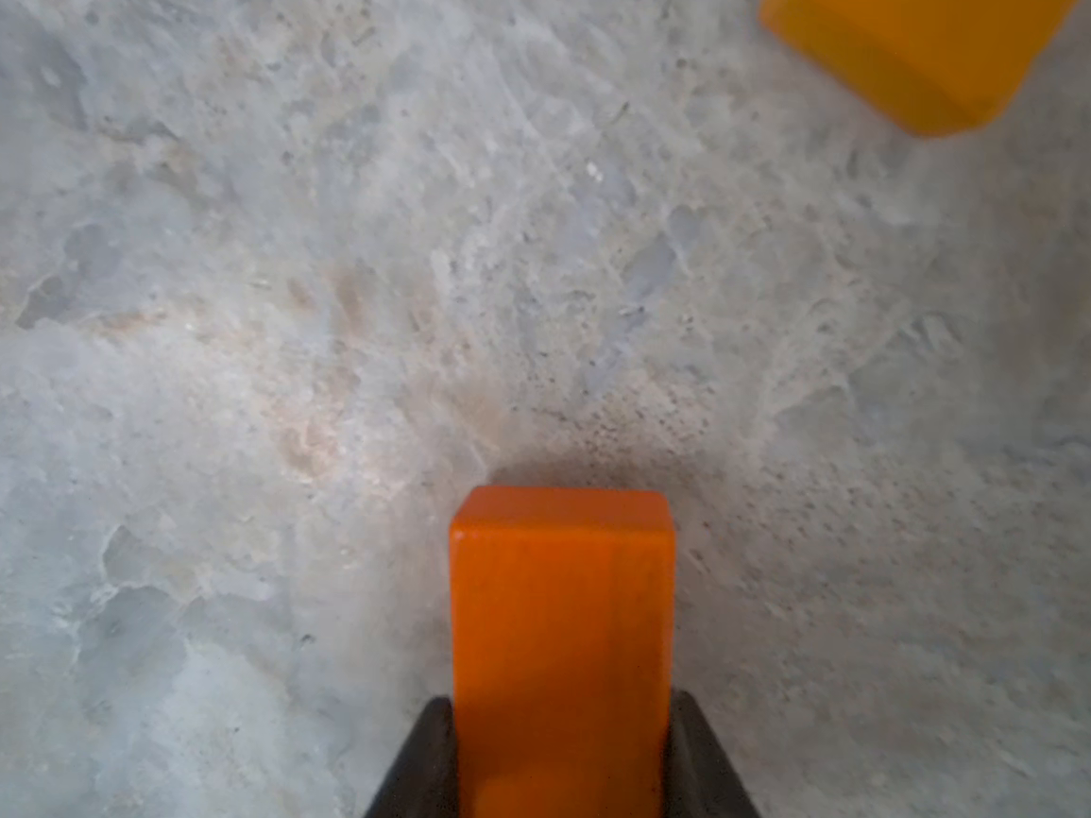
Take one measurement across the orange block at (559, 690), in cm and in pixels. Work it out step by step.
True span ≈ 2.8 cm
Edges: (453, 690), (670, 690)
Apparent span = 670 - 453 = 217 px
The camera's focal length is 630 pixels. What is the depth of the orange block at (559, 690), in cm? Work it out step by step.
Depth = focal length * true span / apparent span = 630 * 2.8 / 217 = 8.1 cm
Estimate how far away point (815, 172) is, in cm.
8.9
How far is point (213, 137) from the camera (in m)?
0.092
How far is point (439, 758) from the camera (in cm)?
8.0
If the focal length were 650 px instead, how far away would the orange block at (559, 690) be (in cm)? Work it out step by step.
Depth = focal length * true span / apparent span = 650 * 2.8 / 217 = 8.4 cm
